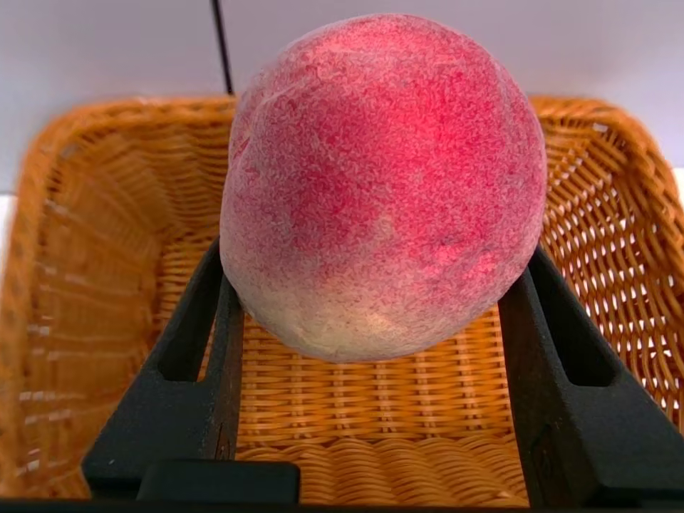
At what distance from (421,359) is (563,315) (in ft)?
0.551

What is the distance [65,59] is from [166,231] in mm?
105

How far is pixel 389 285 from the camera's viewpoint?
0.268 ft

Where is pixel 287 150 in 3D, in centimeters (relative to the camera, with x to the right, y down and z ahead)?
(-1.0, -1.9, 8.1)

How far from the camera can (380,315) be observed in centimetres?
8.5

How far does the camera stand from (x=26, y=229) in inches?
7.18

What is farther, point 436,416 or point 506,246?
point 436,416

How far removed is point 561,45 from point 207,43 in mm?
151

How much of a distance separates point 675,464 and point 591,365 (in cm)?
2.4

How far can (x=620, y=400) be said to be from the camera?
0.078m

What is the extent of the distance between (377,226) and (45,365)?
0.547 ft

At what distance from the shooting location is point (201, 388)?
80 mm

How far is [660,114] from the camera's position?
0.266 metres

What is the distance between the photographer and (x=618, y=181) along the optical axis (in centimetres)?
24.1

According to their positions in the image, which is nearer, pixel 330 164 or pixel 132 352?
pixel 330 164

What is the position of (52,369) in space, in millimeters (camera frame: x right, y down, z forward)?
(-117, 46, 182)

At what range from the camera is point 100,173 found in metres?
0.211

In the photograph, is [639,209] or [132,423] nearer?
[132,423]

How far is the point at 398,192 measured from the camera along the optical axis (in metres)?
0.078

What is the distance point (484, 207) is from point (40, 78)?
196mm

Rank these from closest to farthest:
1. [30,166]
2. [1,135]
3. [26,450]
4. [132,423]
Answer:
[132,423] < [26,450] < [30,166] < [1,135]

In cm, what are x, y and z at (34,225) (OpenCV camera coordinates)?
(-12.5, -1.3, 18.3)

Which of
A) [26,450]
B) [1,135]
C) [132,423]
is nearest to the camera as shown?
[132,423]
